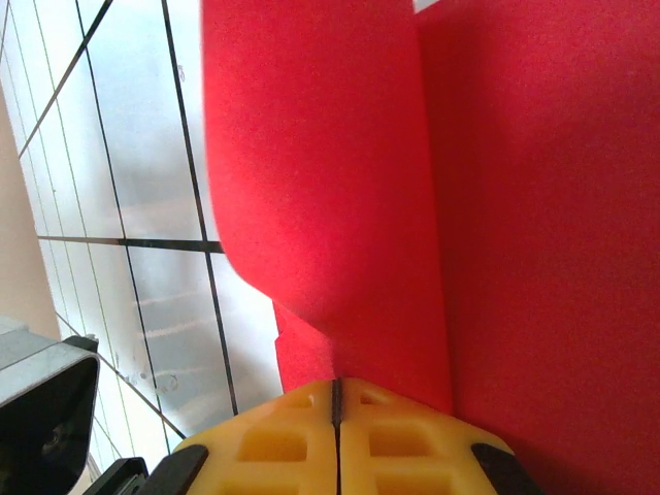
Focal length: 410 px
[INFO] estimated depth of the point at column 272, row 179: 7.8 cm
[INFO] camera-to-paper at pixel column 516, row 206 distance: 5.9 cm
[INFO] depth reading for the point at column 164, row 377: 21.0 cm
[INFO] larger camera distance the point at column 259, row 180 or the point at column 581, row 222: the point at column 259, row 180
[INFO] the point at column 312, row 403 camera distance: 7.8 cm
